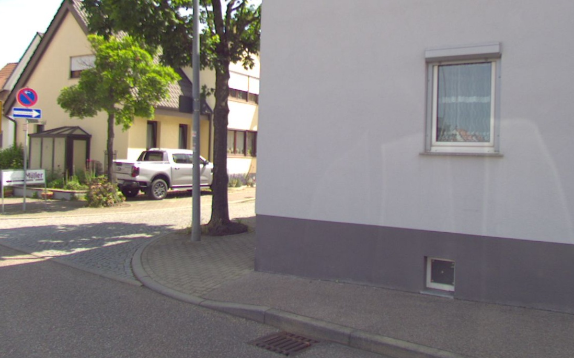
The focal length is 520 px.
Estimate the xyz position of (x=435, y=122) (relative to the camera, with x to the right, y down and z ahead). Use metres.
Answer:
(1.67, -0.62, 5.84)

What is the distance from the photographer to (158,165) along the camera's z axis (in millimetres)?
19233

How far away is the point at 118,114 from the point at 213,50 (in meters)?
9.77

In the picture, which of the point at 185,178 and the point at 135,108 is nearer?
the point at 135,108

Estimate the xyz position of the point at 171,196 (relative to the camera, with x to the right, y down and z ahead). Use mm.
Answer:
(-4247, 614, 19223)

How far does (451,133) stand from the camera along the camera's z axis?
5767 mm

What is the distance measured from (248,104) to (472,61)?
68.4 ft

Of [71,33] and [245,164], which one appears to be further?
[245,164]

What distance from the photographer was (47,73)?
2368 cm

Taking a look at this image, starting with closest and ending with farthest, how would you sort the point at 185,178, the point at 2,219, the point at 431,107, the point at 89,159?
the point at 431,107
the point at 2,219
the point at 185,178
the point at 89,159

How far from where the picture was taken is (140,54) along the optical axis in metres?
16.4

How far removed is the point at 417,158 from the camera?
19.3 feet

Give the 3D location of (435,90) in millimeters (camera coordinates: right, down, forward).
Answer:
(1678, -978, 5841)

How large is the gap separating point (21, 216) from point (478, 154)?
40.9 feet

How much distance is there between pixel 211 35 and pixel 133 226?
4.43m

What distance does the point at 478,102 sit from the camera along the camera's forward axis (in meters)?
5.85

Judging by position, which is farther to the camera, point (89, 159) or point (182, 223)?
point (89, 159)

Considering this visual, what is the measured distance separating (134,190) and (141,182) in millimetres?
1725

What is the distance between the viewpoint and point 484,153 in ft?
18.1

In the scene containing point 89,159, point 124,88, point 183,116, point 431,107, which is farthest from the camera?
point 183,116

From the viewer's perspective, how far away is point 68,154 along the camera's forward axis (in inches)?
840

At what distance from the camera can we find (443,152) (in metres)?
5.74

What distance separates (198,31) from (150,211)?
7.00 metres
